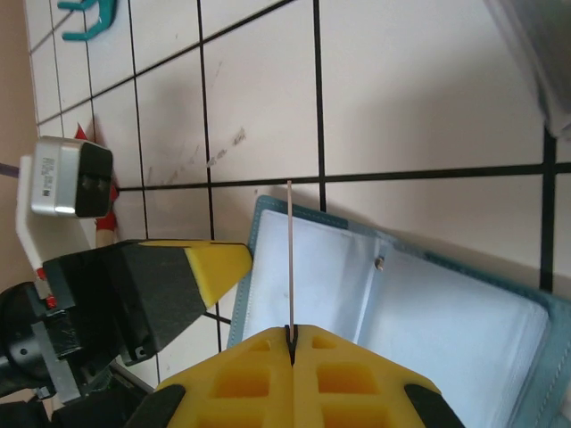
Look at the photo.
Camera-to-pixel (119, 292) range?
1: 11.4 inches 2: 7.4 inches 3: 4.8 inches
2
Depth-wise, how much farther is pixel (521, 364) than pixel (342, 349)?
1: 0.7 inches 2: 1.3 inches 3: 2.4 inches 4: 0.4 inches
3
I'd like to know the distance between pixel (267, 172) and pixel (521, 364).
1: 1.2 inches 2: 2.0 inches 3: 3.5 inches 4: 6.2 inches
4
